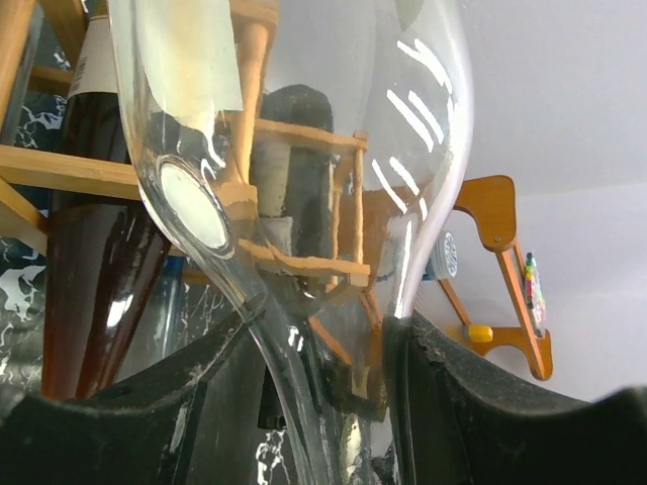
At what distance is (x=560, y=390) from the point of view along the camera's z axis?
0.887 meters

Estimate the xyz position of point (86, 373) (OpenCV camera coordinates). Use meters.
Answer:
(-0.115, 0.063, 0.213)

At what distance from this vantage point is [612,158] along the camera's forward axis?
870mm

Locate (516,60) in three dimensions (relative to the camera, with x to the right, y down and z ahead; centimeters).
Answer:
(28.2, -26.7, 62.9)

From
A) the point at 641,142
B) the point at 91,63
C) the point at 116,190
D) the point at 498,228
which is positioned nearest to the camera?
the point at 116,190

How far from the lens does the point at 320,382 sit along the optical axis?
0.352 ft

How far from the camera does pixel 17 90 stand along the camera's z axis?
196 mm

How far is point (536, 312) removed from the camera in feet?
2.248

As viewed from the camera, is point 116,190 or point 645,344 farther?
point 645,344

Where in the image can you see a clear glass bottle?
[319,121]

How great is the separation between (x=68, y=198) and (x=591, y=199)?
104.8 cm

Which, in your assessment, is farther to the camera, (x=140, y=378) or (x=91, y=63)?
(x=91, y=63)

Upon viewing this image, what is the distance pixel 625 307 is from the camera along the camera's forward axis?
871 mm

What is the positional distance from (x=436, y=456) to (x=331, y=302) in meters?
0.045

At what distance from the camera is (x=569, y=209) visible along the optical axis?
3.216 feet

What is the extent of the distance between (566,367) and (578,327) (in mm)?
87

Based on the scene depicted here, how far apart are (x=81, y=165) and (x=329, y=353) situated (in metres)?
0.138

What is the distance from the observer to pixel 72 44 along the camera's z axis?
0.834 feet
